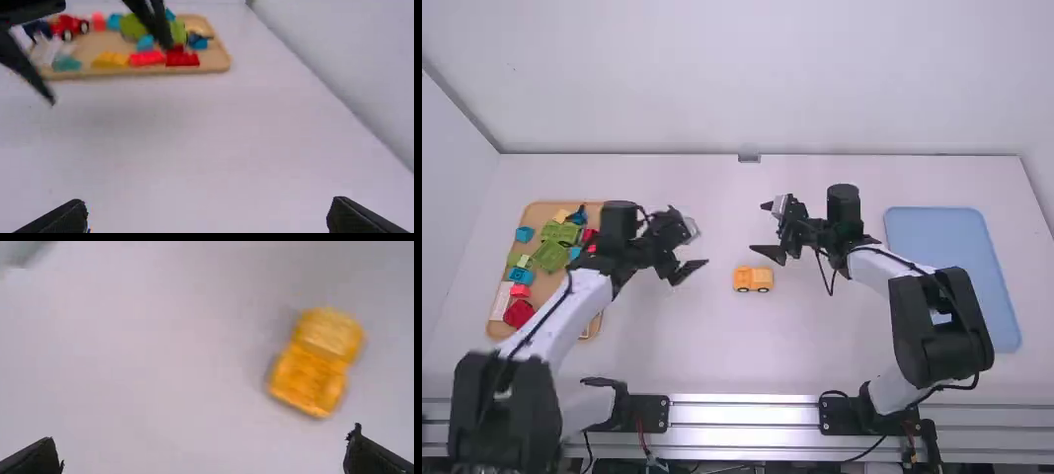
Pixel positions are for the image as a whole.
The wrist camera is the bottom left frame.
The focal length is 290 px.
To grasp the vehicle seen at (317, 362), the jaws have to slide right.
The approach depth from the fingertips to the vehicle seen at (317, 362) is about 15.0cm.
